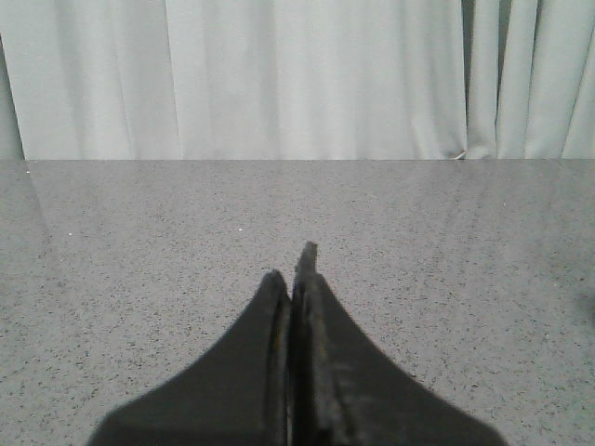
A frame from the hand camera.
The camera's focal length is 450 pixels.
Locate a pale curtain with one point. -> (278, 73)
